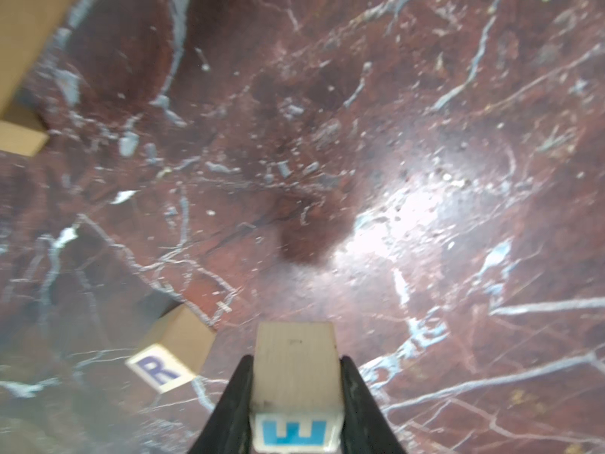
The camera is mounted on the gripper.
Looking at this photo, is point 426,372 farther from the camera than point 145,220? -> yes
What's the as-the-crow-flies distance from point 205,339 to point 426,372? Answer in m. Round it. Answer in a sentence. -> From point 205,339 to point 426,372 it is 0.14m.
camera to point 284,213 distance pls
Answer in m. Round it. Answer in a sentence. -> The camera is separated from point 284,213 by 0.12m.
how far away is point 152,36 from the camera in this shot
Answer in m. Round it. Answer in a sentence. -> The estimated depth of point 152,36 from the camera is 0.10m.
